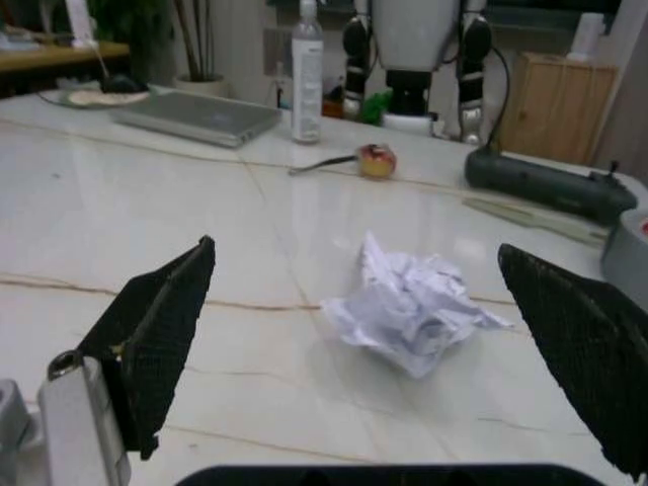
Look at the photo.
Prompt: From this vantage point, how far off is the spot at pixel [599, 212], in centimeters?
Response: around 43.4 cm

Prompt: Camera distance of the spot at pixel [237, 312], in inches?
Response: around 11.6 in

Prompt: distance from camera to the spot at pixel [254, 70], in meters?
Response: around 2.557 m

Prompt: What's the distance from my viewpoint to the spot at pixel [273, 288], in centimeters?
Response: around 32.1 cm

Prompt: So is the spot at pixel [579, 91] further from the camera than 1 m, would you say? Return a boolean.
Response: true

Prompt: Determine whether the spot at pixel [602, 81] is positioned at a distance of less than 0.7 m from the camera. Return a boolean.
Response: false

